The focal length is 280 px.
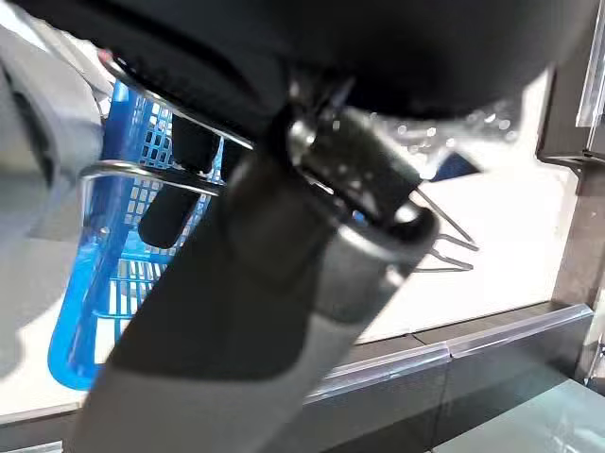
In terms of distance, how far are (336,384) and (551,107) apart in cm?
102.4

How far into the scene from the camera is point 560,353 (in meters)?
1.034

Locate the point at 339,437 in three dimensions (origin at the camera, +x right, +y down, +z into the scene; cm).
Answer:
(8.0, 42.8, 62.9)

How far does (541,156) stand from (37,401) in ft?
4.663

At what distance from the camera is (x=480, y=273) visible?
96.0 centimetres

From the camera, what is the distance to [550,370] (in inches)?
40.53

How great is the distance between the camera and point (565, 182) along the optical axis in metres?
1.009

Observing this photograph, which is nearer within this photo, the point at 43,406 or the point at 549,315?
the point at 43,406

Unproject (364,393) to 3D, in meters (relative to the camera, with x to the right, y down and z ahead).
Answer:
(0.136, 0.336, 0.639)

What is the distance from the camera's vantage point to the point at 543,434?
2.789 feet

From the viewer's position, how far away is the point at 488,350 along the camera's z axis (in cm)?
82.2

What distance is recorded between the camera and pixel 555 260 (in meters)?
1.140

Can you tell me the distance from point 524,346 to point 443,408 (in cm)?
36.2

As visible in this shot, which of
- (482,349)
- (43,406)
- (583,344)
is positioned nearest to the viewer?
(43,406)

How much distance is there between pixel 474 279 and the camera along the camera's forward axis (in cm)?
95.5

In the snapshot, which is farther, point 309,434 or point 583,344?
point 583,344

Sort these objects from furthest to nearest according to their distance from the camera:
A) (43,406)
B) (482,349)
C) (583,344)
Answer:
(583,344)
(482,349)
(43,406)

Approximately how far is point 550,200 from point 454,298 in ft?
1.679

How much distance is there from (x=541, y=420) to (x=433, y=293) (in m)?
0.554

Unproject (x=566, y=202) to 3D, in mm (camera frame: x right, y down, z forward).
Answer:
(982, -151, 1052)

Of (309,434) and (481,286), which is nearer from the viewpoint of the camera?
(309,434)

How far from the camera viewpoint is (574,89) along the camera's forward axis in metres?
0.857

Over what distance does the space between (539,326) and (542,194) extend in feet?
1.478
